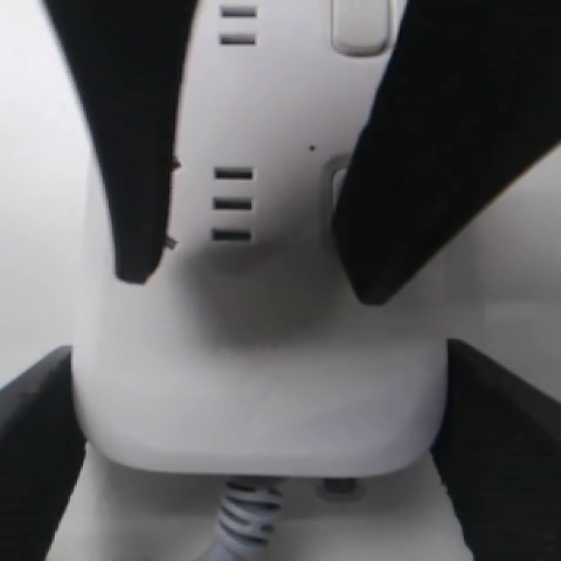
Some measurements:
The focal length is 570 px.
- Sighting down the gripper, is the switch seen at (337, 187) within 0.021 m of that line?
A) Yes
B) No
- B
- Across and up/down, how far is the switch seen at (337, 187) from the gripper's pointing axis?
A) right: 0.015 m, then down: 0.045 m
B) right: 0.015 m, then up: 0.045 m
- B
